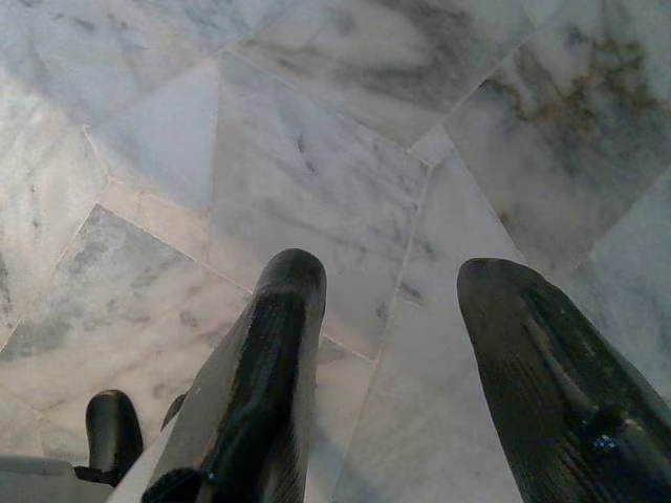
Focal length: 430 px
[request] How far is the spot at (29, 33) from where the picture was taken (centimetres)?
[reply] 68.1 centimetres
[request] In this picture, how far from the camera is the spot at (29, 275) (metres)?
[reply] 0.644 metres
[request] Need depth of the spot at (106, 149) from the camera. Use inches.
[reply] 26.2 inches
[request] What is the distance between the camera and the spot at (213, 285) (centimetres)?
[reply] 65.0 centimetres
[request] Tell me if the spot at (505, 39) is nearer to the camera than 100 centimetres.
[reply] yep
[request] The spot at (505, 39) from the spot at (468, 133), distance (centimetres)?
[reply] 18.5 centimetres
